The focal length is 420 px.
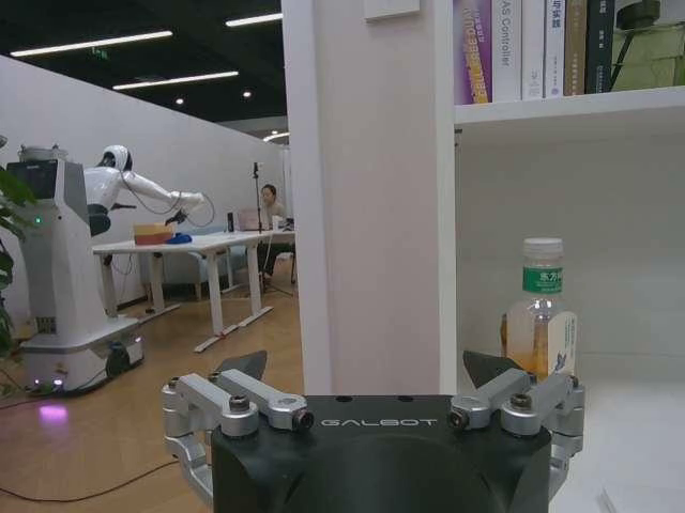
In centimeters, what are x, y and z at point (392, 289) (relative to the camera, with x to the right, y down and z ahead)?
(8.4, 4.8, 72.2)

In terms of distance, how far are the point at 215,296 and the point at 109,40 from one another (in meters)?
5.465

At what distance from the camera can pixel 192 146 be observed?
18.696 ft

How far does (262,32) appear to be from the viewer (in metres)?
6.586

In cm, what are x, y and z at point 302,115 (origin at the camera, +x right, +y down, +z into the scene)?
(-6.8, -24.2, 69.8)

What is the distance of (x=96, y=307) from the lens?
7.986ft

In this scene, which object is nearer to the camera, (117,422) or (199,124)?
(117,422)

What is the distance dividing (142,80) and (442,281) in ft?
24.869

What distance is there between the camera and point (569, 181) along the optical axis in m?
0.616

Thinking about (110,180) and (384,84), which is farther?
(110,180)

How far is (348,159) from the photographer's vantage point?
704 millimetres

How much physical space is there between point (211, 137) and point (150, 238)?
3457 mm

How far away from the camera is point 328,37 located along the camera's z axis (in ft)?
2.234

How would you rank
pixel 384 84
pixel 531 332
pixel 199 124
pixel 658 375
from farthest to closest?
pixel 199 124, pixel 384 84, pixel 658 375, pixel 531 332

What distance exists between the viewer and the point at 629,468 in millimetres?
378

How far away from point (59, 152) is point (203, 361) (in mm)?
1484

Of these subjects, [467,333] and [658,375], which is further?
[467,333]

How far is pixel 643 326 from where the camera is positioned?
2.051 ft

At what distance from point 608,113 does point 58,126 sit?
455.9 centimetres

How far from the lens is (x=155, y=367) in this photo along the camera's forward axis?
8.778 feet

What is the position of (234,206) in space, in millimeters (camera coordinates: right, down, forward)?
(-1713, -864, 6642)

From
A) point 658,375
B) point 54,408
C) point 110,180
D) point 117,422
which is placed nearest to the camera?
point 658,375

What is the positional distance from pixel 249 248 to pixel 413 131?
311.0cm
